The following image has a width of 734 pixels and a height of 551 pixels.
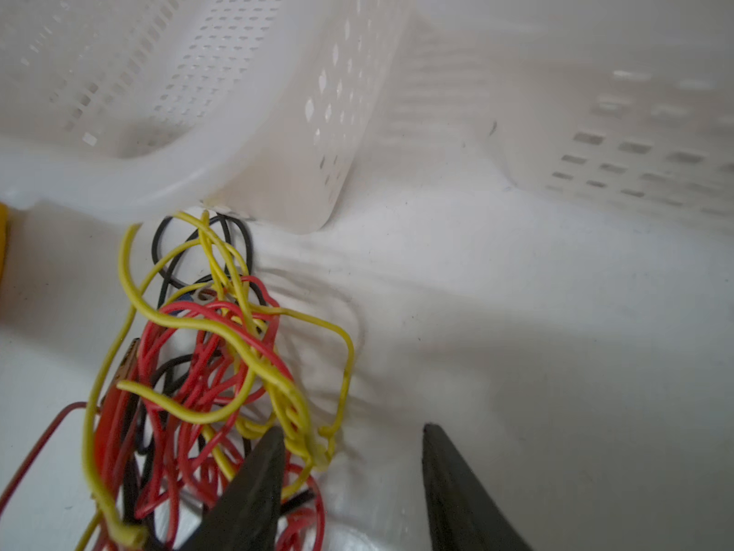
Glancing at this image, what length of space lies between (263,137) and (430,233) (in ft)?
0.353

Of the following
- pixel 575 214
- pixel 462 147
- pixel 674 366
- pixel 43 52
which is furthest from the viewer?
pixel 43 52

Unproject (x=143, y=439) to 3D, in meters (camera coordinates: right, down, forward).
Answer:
(-0.094, 0.064, 0.128)

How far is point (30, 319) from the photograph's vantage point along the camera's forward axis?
0.671 feet

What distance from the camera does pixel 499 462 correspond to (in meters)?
0.123

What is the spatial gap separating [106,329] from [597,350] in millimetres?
260

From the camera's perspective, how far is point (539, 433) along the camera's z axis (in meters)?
0.123

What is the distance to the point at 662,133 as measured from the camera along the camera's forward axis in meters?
0.073

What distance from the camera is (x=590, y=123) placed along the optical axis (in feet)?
0.258

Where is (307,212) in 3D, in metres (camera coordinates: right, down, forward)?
(-0.027, -0.027, 0.137)

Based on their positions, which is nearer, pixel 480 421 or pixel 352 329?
pixel 480 421

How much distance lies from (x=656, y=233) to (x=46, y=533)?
32.1cm

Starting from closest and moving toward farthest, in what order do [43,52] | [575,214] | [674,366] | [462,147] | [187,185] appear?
[187,185] < [674,366] < [575,214] < [462,147] < [43,52]

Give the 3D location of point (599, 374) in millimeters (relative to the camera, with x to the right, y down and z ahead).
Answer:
(89, 35, 123)

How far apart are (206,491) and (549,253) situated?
0.167 metres

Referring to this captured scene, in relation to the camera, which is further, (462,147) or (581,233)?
(462,147)

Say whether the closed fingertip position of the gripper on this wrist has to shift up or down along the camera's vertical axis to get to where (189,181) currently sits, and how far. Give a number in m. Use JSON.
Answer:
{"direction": "up", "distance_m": 0.065}

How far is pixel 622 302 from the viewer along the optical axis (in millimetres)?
128

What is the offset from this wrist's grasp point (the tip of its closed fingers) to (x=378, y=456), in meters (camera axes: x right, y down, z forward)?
(0.010, 0.023, 0.037)

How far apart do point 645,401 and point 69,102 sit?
35.1 cm

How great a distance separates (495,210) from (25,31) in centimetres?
29.4

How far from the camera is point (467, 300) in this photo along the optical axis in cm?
14.2

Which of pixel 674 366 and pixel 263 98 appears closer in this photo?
pixel 263 98

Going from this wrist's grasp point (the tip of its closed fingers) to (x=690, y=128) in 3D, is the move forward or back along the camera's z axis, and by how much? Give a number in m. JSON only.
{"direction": "back", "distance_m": 0.028}

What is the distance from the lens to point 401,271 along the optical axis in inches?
6.00

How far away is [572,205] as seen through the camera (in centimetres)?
14.1

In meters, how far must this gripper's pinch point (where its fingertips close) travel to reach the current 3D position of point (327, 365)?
0.055
